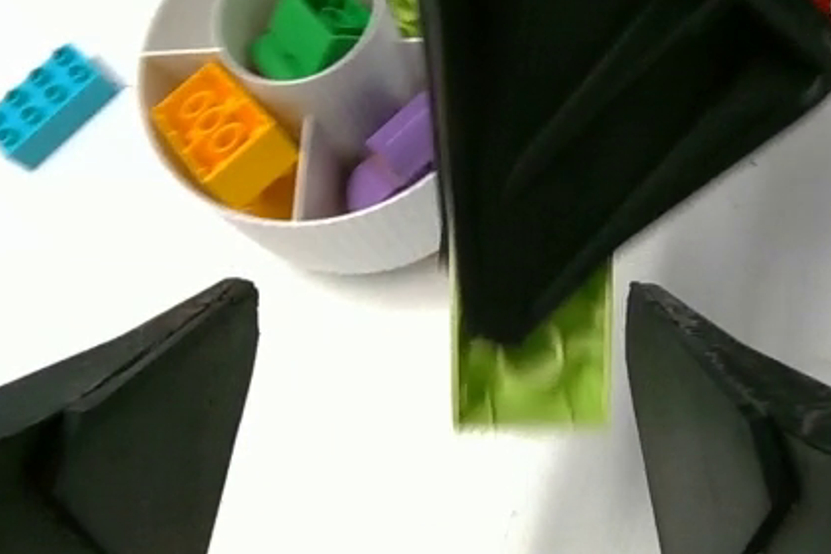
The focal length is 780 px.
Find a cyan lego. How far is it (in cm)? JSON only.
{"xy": [70, 88], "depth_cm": 40.5}
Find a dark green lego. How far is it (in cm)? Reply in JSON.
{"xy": [315, 28], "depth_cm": 28.1}
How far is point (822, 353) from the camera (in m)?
0.325
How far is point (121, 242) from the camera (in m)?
0.389
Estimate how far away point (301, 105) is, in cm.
28.0
